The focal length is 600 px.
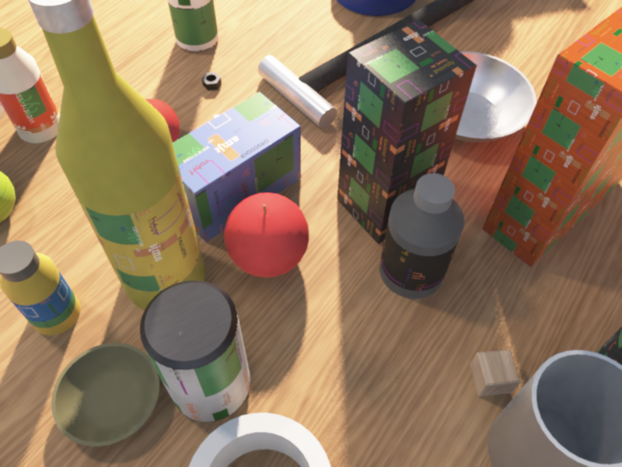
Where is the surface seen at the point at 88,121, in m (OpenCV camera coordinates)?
(-0.135, -0.068, 0.367)

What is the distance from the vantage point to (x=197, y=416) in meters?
0.476

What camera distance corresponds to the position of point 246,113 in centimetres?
57.6

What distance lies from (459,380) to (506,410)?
0.066 m

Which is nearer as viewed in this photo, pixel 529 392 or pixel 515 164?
pixel 529 392

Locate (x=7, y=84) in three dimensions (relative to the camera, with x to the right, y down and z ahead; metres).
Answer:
(-0.295, -0.145, 0.588)

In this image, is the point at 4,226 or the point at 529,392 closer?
the point at 529,392

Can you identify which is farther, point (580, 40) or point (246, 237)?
point (246, 237)

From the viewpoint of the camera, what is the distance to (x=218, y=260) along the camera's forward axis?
575mm

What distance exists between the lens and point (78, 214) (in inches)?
23.77

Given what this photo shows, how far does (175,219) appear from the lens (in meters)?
0.457

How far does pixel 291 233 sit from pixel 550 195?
21.9 cm

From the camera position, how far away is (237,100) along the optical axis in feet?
2.282

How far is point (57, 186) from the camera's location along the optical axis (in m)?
0.623

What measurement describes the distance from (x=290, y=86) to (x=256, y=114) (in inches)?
4.55

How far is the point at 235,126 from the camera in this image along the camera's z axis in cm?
56.6

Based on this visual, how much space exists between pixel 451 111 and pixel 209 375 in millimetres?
276
